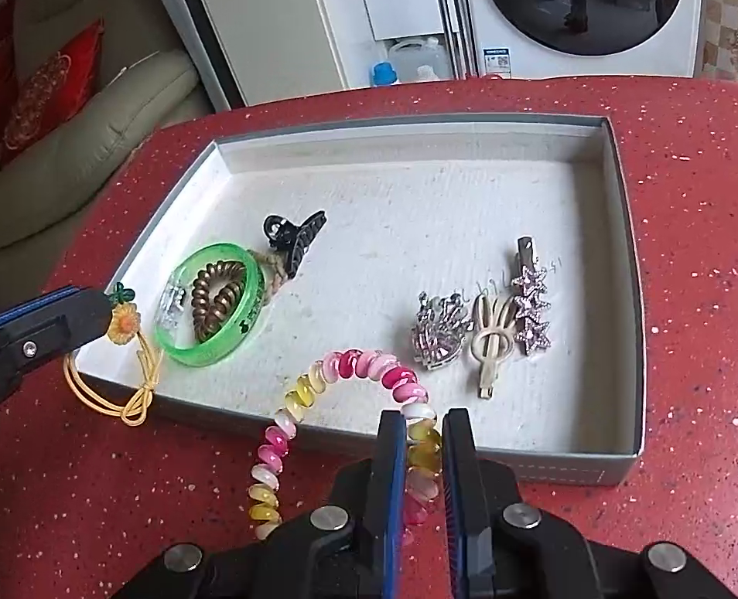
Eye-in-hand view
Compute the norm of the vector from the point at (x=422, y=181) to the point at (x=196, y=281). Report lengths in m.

0.152 m.

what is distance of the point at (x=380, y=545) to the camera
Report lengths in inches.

2.9 in.

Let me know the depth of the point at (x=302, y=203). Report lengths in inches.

12.4 in.

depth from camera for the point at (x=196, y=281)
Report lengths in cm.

26.5 cm.

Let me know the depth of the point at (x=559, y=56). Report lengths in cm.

102.2 cm.

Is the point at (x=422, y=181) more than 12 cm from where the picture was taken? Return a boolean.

True

